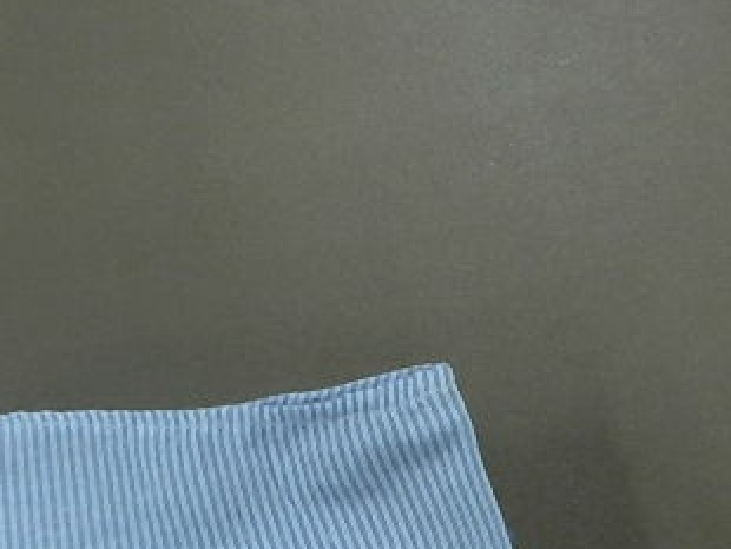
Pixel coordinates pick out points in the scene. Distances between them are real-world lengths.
Question: dist the spot at column 173, row 408 to the spot at column 251, row 168? Tell me briefly.
Answer: 6.9 cm or so.

Question: If I'm looking through this camera, how far away is the spot at column 534, row 24? Tell me briefly.
Answer: It's about 30.6 cm away.

Question: I want to know how far the spot at column 685, row 140 is from the camera. Tell me briefly.
Answer: Roughly 29.5 cm.

Question: Distance of the spot at column 354, row 281 from the lens? Tell me briefly.
Answer: It's roughly 29.1 cm from the lens.

Question: what depth is the spot at column 251, row 168 at
Tell me briefly.
Answer: 30.1 cm or so.

Question: Measure how far the spot at column 534, row 24 and the spot at column 354, row 281 are from each other. Tell me briefly.
Answer: Roughly 8.9 cm in a straight line.

Question: How far is the spot at column 173, row 408 from me, looking through this camera? Tell me briefly.
Answer: 28.6 cm, roughly.

Question: Is it more than 49 cm from the camera to the spot at column 456, row 126?
Answer: no

